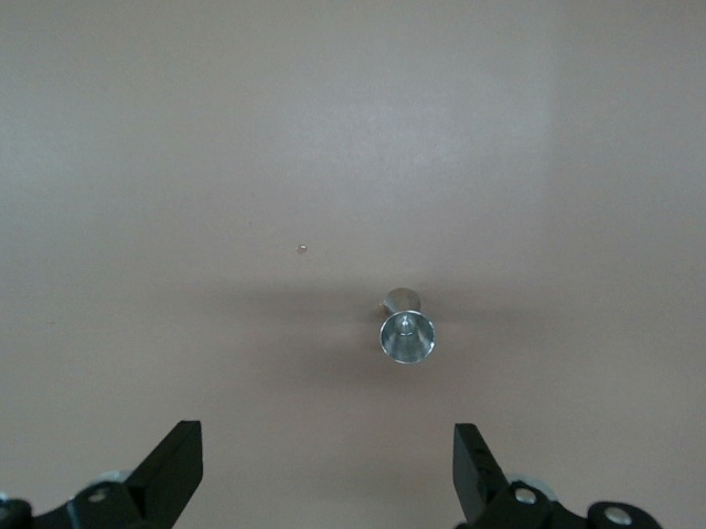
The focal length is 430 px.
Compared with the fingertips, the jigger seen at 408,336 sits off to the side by 2.2 in right.
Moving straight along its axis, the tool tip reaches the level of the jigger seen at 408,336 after 8.4 in.
